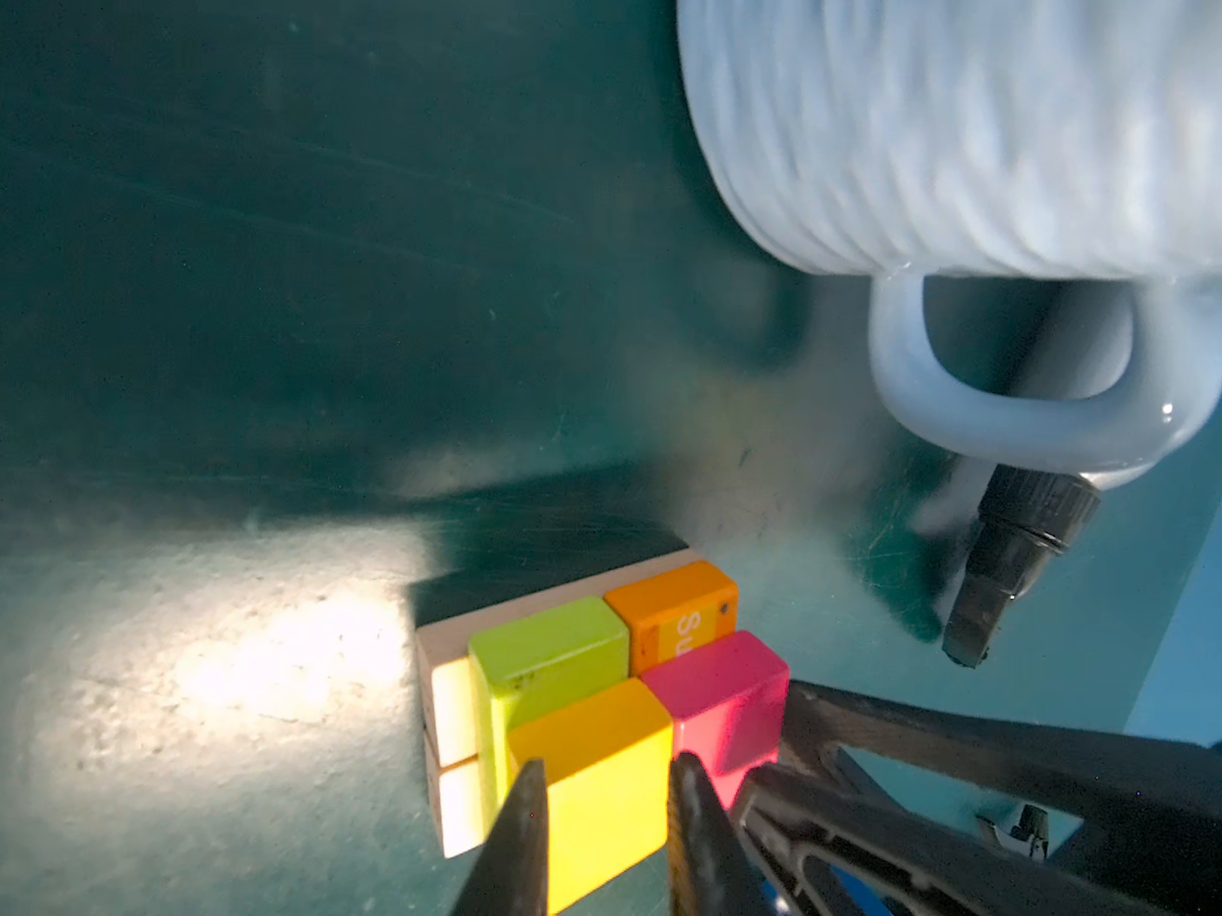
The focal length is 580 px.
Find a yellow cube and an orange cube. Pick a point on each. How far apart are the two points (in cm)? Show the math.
Yellow cube: pixel (604, 740), depth ≈ 11.2 cm
Orange cube: pixel (679, 609), depth ≈ 13.0 cm
Gap across the image ≈ 2.5 cm
Depth gap = 13.0 - 11.2 = 1.8 cm
Distance = √(gap across the image² + depth gap²) = √(2.5² + 1.8²) = 3.1 cm
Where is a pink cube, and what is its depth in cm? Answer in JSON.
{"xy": [719, 689], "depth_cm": 12.4}
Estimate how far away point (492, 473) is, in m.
0.125
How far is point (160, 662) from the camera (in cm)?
10.4
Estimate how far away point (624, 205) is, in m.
0.121
